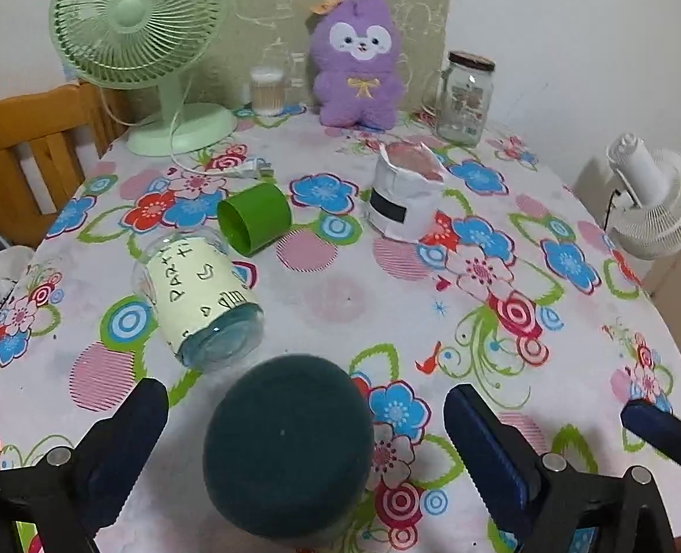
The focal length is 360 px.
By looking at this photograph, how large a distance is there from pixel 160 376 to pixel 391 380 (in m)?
0.158

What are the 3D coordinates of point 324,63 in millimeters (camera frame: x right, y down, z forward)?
(-16, -318, 470)

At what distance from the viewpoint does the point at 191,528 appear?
15.2 cm

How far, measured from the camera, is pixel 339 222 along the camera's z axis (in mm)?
347

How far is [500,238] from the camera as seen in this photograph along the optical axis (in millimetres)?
354

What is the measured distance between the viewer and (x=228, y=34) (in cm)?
46.9

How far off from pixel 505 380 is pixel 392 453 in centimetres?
10.3

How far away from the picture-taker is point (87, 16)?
0.241 metres

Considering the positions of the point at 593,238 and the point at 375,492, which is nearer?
the point at 375,492

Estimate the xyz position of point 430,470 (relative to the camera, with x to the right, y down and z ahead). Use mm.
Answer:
(57, 116, 191)

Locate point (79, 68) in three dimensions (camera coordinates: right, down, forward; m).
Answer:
(-0.307, -0.258, 0.294)

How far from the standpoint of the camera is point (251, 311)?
211 millimetres

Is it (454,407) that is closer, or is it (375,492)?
(454,407)

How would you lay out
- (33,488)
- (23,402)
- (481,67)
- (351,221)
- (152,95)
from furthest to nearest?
(152,95), (481,67), (351,221), (23,402), (33,488)

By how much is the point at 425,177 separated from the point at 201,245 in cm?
18.6

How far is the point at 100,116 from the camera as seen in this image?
476mm

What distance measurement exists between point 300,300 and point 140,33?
1.111 ft

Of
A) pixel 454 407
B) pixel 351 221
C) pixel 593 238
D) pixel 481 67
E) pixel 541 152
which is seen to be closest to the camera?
pixel 454 407

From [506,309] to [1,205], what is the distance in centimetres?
97.3

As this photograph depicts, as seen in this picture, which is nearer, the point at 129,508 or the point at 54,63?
the point at 129,508

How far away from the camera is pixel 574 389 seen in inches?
9.20

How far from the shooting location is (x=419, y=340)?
258 mm
